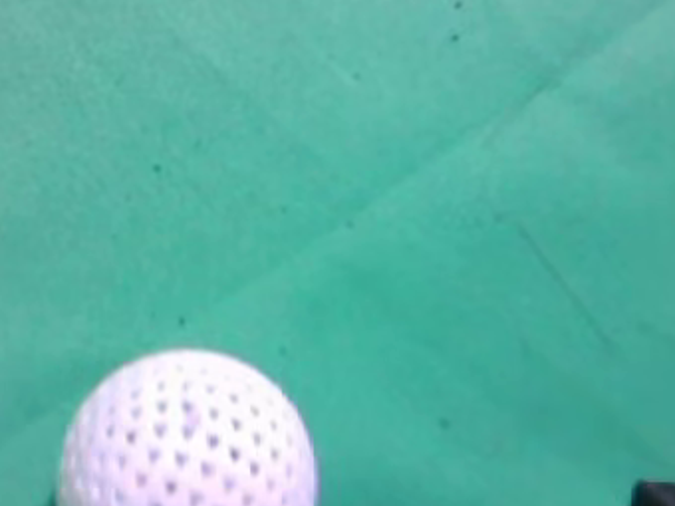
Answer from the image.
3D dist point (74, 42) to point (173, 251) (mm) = 43
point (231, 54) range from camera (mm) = 183
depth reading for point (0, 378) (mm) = 168
